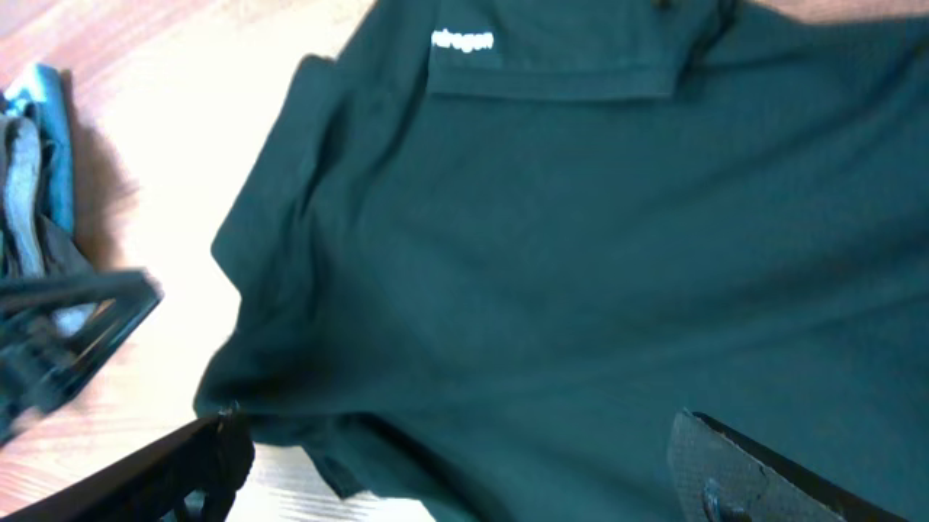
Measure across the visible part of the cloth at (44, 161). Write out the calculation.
Physical size: about 16.9 cm
Opposite edges: (29, 67), (55, 224)
Size in the image = sqrt((55 - 29)^2 + (224 - 67)^2) = 159 px
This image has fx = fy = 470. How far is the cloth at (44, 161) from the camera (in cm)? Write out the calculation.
Depth = focal length * physical size / size in the image = 470 * 16.9 / 159 = 50.0 cm
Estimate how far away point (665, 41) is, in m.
0.250
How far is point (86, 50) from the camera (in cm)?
48.7
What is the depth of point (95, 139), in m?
0.476
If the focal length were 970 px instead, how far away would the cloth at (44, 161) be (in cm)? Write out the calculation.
Depth = focal length * physical size / size in the image = 970 * 16.9 / 159 = 103.1 cm
